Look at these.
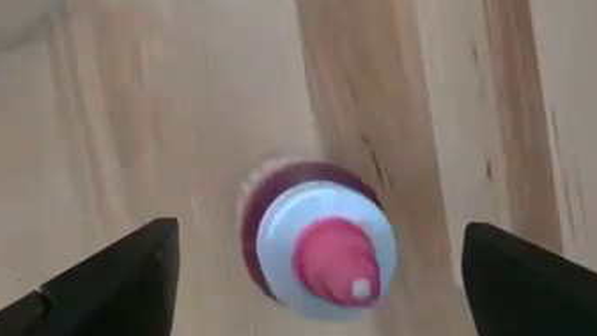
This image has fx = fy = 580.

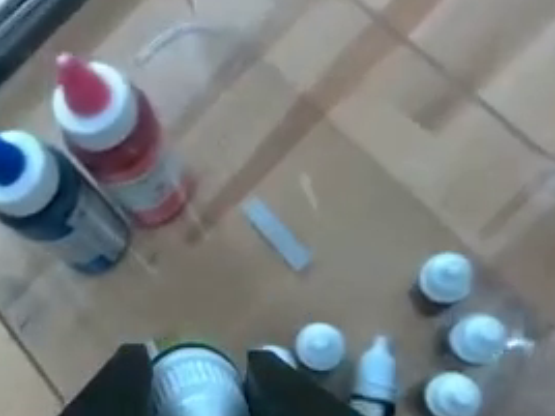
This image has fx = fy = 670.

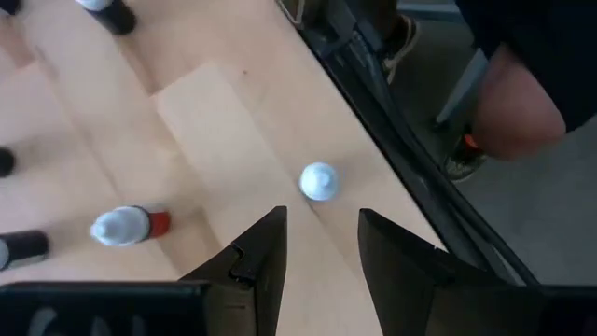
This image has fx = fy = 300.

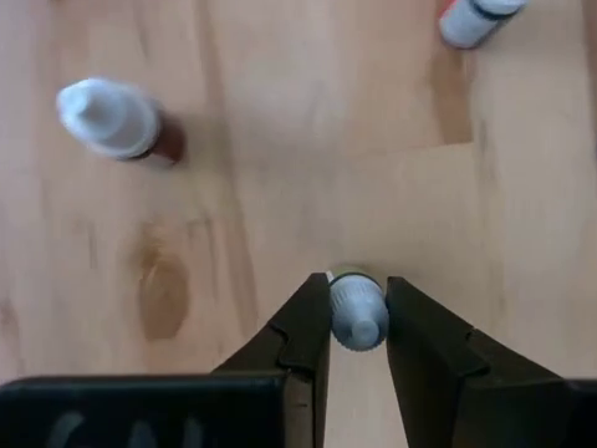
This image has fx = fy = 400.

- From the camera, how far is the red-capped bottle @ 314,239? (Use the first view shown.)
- Around 11.1 centimeters.
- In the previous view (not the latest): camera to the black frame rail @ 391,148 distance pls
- Around 17.2 centimeters.
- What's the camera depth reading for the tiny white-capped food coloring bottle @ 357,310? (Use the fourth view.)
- Around 9.4 centimeters.
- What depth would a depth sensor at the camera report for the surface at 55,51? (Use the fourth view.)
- Around 13.8 centimeters.
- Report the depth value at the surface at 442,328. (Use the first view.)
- Around 22.0 centimeters.
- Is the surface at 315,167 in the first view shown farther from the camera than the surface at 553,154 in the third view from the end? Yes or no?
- No.
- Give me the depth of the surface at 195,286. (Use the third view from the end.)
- Around 30.8 centimeters.
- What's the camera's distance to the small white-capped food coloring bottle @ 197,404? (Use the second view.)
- Around 8.9 centimeters.
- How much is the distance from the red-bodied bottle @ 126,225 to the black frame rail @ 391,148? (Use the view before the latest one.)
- Around 14.0 centimeters.
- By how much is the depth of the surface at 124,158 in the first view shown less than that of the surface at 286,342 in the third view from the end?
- 9.6 centimeters.
